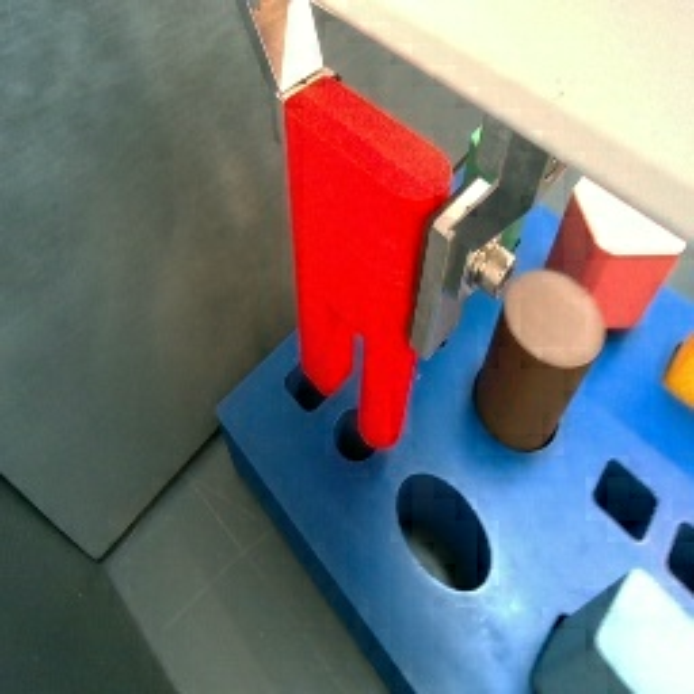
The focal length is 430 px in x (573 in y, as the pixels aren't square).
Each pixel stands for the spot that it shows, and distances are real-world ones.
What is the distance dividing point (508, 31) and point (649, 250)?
169 mm

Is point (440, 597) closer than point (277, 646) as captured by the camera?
Yes

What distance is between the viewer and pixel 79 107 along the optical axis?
21.9 centimetres

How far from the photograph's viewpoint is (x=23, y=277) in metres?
0.205

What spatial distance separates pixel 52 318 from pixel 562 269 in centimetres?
26.5

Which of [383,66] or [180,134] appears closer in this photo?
[180,134]

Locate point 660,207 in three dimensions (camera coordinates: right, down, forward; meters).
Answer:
(0.048, -0.016, 0.062)

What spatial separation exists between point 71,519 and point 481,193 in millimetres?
226

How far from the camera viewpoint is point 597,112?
2.49 inches

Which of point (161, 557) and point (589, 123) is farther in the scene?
point (161, 557)

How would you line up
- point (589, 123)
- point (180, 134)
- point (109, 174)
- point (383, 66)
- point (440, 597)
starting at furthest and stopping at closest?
1. point (383, 66)
2. point (180, 134)
3. point (109, 174)
4. point (440, 597)
5. point (589, 123)

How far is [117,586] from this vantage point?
0.728 feet

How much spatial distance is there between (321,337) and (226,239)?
0.118m

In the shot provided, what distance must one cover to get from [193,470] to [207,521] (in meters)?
0.027

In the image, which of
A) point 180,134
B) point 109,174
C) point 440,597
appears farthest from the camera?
point 180,134

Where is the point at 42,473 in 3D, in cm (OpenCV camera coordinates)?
(-14.8, 4.6, 20.9)

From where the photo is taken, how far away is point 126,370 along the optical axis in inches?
9.06

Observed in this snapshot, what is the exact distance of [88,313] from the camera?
0.220 metres

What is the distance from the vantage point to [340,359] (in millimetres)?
183

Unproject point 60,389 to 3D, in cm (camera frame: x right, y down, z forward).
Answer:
(-14.1, 1.5, 21.3)

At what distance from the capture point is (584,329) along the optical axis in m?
0.172

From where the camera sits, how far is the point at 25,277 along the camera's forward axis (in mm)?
206
